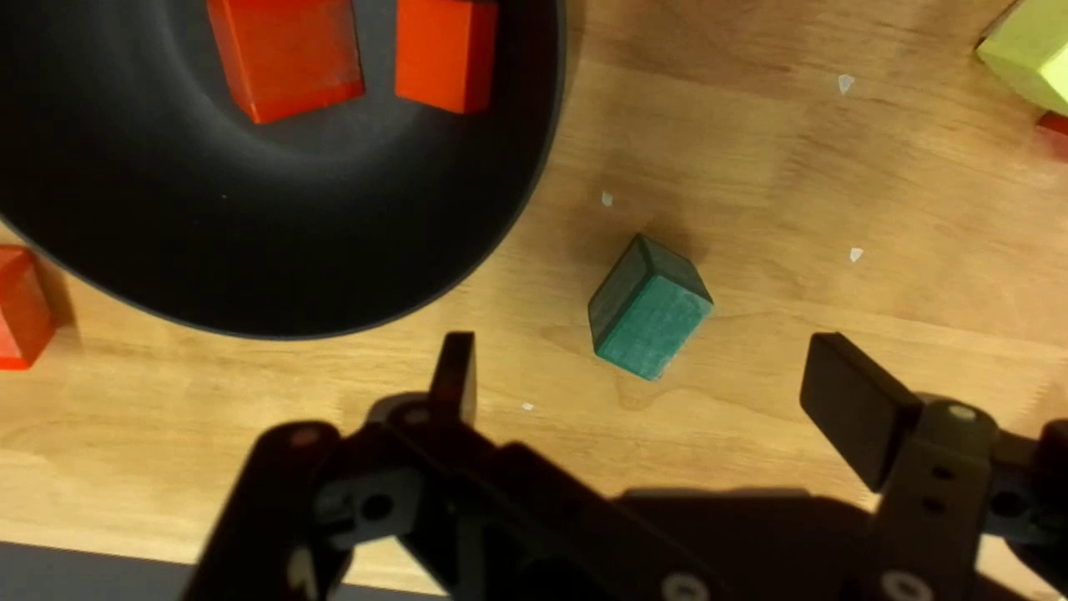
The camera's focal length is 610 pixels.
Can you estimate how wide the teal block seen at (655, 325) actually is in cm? 4.1 centimeters
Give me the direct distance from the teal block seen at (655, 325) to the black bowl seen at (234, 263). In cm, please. 14.8 centimeters
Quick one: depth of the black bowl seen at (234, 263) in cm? 20.9 centimeters
